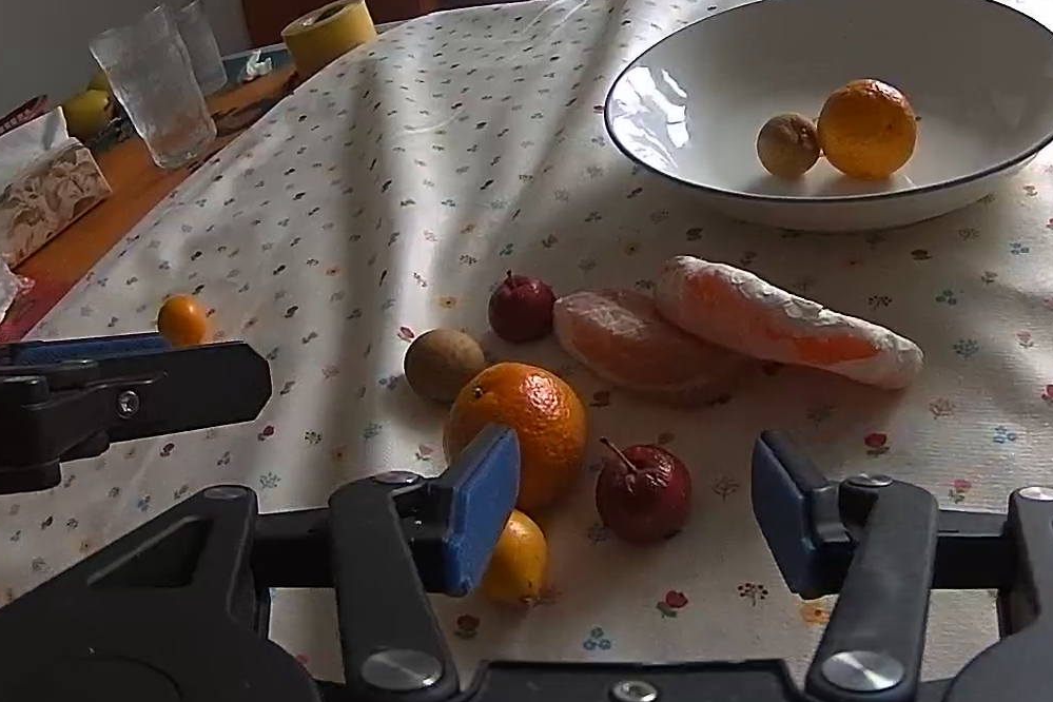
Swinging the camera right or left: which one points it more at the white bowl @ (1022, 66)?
right
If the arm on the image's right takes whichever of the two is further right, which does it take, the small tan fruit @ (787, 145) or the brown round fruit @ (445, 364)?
the small tan fruit
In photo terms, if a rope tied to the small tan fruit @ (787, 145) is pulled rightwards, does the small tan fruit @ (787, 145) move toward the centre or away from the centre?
away from the centre
